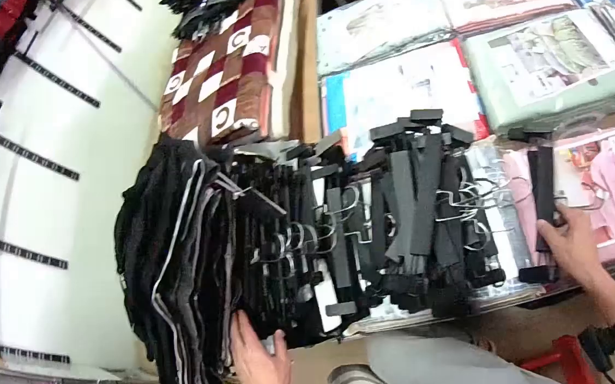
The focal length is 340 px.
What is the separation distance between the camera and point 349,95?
781 millimetres

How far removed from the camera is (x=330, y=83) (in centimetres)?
83.0

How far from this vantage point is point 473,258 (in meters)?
0.469

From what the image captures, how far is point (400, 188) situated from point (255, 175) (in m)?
0.285

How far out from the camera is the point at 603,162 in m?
0.434

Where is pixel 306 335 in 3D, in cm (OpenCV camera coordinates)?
(-1.4, 29.6, 65.7)

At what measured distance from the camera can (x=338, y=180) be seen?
26.83 inches

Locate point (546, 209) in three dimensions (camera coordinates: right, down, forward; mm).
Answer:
(396, 33, 457)

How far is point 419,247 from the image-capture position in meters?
0.445

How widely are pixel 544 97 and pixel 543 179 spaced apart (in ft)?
0.616

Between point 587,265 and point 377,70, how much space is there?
0.637 meters

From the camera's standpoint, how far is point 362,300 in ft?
1.928

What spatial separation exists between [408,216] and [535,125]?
1.007 feet

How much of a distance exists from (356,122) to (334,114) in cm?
6.5

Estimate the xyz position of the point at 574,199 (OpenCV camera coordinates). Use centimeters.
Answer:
(47.1, 1.7, 46.1)

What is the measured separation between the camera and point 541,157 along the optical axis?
49.4cm

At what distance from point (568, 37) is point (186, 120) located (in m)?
0.999

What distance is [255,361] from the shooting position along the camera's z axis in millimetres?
469
